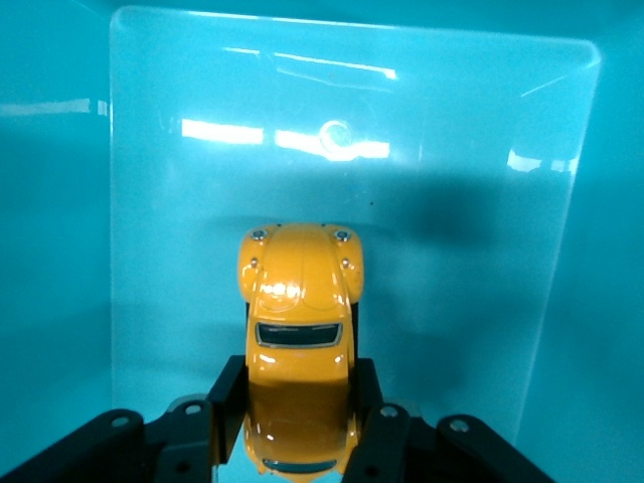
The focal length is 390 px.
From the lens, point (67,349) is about 0.184 m away.
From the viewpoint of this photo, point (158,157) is 0.192 m away.
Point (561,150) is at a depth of 0.173 m.
